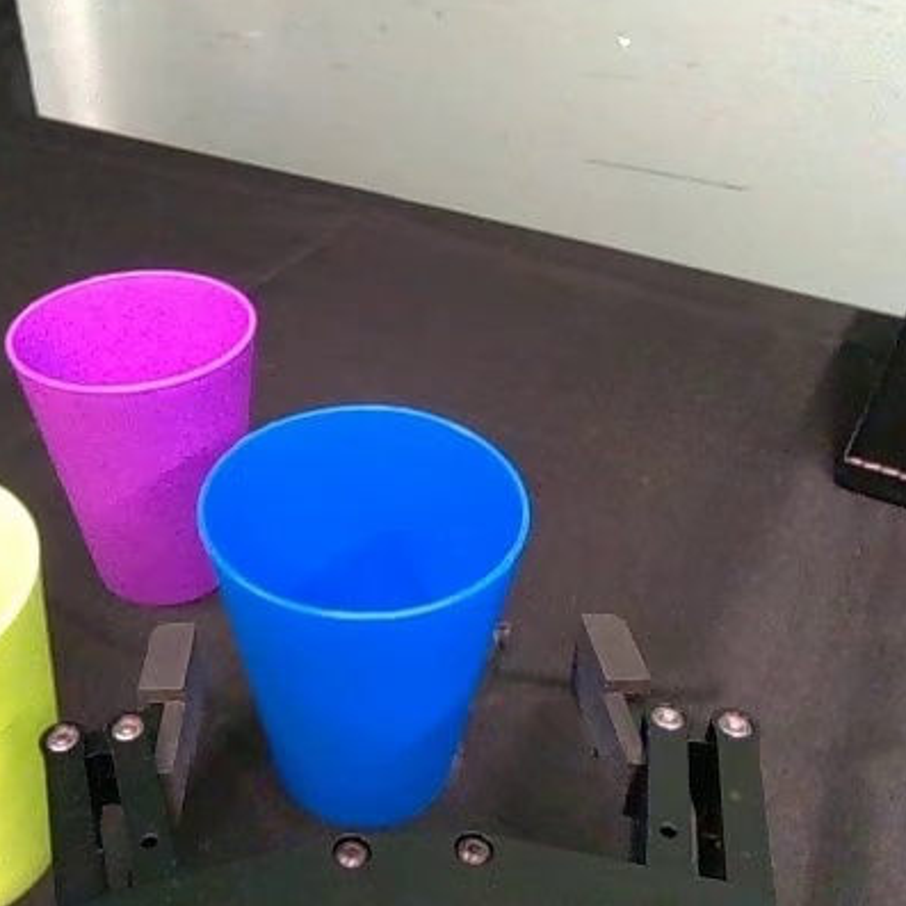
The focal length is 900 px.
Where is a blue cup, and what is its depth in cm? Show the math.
Pixel: (363, 530)
Endpoints: (330, 409), (447, 772)
Apparent size = √((447 − 330)² + (772 − 409)²) = 381 px
Actual size ≈ 8.5 cm
Distance = focal length × actual size ÷ apparent size = 900 × 8.5 ÷ 381 = 20.1 cm
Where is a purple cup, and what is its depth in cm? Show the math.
Pixel: (131, 363)
Endpoints: (109, 584), (136, 273)
Apparent size = √((136 − 109)² + (584 − 273)²) = 312 px
Actual size ≈ 8.9 cm
Distance = focal length × actual size ÷ apparent size = 900 × 8.9 ÷ 312 = 25.7 cm
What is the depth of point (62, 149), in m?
0.593
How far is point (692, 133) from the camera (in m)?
0.656
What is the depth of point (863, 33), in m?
0.567
